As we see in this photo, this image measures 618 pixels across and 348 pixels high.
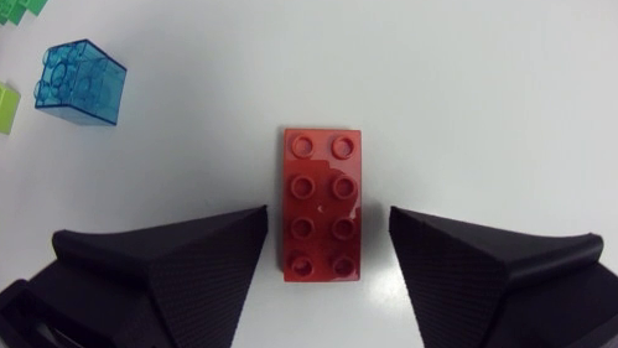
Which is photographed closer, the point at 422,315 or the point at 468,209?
the point at 422,315

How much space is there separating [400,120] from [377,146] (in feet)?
0.06

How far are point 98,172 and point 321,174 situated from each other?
117mm

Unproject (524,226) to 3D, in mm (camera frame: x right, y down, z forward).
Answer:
(119, 33, 123)

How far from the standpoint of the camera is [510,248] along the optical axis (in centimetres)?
4.7

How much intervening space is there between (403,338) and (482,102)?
0.424ft

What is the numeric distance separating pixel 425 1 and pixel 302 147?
0.11m

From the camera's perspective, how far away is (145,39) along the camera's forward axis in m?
0.12

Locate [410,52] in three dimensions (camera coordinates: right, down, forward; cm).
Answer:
(5.0, -6.0, 12.5)

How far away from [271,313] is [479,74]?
16.1cm

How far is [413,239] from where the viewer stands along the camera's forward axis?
0.09m

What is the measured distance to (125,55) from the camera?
0.12 metres

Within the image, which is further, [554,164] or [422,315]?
[554,164]

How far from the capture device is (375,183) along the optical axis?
0.401 feet

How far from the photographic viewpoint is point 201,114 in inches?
4.80

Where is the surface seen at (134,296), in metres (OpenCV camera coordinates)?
(-0.032, 0.023, 0.041)

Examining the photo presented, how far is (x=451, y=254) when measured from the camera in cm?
6.1

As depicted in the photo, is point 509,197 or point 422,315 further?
point 509,197

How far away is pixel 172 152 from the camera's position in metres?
0.12

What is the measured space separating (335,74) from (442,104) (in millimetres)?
55

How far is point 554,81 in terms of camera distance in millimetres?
127
